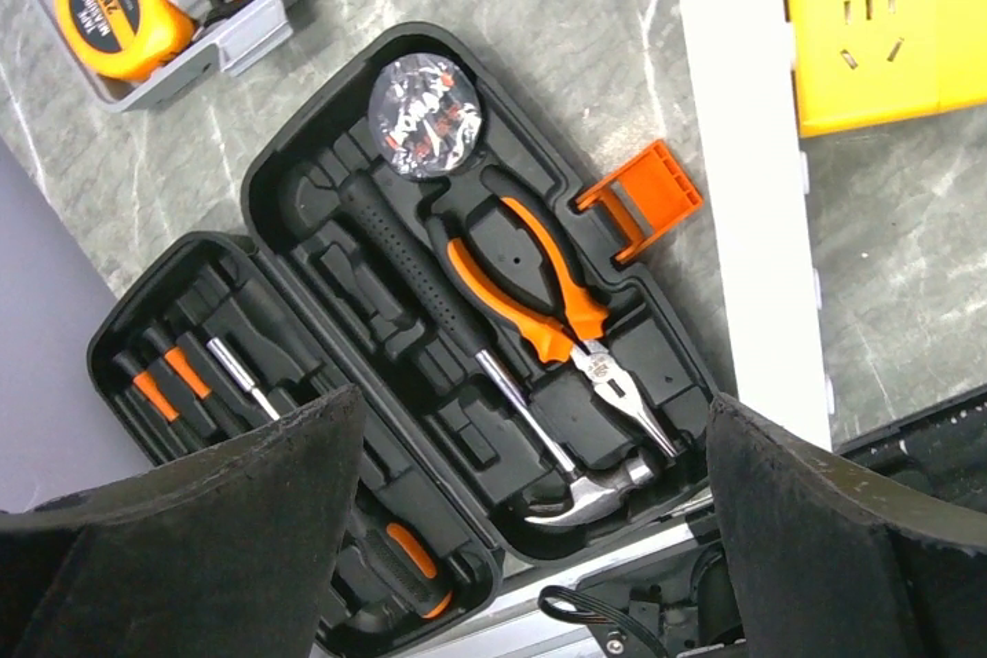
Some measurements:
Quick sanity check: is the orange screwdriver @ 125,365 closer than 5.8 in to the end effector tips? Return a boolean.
False

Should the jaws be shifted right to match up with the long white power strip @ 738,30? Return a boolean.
True

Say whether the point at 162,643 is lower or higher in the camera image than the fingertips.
The point at 162,643 is lower in the camera image.

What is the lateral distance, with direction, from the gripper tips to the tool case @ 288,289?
Close to 13.2 cm left.

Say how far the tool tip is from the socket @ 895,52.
Around 16.3 cm to the socket @ 895,52.

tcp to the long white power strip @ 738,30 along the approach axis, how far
That'd be 11.0 cm.

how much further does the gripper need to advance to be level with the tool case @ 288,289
About 12.3 cm, forward only.

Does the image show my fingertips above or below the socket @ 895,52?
The fingertips appear below the socket @ 895,52 in the image.

